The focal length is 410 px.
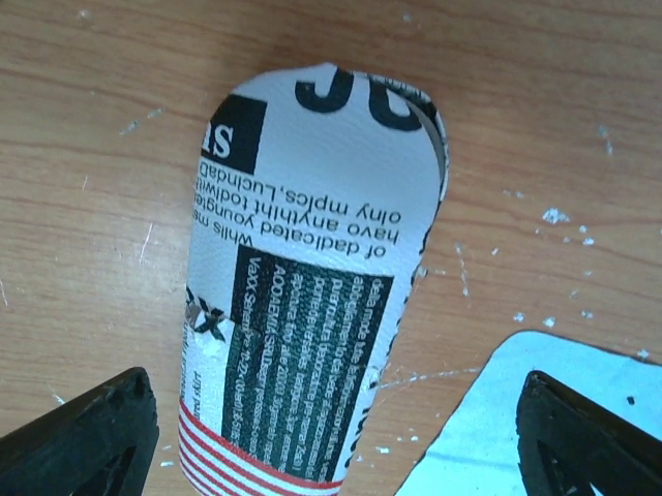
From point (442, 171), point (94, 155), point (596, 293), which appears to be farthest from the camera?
point (596, 293)

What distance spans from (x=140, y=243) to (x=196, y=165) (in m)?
0.033

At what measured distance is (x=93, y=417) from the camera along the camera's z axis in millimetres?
71

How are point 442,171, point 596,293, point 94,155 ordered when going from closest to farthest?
1. point 442,171
2. point 94,155
3. point 596,293

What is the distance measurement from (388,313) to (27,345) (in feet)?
0.448

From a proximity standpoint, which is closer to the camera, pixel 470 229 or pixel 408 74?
pixel 408 74

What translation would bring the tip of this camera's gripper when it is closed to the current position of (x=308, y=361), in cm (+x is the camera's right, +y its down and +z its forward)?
(-0.7, -0.4, 0.5)

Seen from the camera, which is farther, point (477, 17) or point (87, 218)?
point (87, 218)

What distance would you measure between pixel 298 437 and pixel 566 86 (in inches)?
4.81

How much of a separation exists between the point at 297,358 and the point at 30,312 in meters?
0.105

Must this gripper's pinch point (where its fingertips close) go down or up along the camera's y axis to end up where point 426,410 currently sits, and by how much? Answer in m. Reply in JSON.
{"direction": "down", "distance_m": 0.037}

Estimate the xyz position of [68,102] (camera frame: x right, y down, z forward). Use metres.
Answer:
(-0.071, -0.039, 0.108)

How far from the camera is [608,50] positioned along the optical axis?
10.5 centimetres

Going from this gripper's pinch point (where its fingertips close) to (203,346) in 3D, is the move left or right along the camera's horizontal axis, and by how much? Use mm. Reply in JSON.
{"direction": "left", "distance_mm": 35}

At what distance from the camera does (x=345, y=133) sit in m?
0.081

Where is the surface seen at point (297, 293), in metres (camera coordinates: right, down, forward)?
(-0.008, 0.011, 0.092)

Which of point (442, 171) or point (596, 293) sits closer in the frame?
point (442, 171)

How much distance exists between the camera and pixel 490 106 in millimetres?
112

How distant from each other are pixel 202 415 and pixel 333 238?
7.0 centimetres

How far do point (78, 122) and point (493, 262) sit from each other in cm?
13.3

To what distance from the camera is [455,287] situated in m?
0.140

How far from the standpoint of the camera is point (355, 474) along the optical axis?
0.619 feet

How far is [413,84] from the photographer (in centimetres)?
10.8

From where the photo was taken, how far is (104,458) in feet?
0.250

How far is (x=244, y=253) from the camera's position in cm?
9.1

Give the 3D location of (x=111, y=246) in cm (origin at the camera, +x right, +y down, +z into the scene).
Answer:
(-7.1, 0.0, 12.9)

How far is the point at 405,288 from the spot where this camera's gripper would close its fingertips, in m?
0.028
